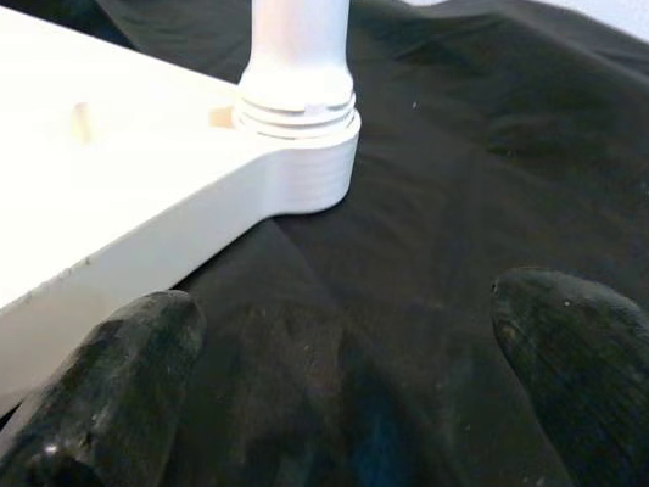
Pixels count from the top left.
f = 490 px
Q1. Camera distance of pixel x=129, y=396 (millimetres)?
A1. 67

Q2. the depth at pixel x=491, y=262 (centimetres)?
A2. 19.5

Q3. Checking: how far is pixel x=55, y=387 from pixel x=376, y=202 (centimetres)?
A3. 17.8

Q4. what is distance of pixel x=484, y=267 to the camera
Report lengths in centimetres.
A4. 19.2

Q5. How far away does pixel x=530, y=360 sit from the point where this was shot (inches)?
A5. 3.5

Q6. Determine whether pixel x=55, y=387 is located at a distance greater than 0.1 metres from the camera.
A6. no

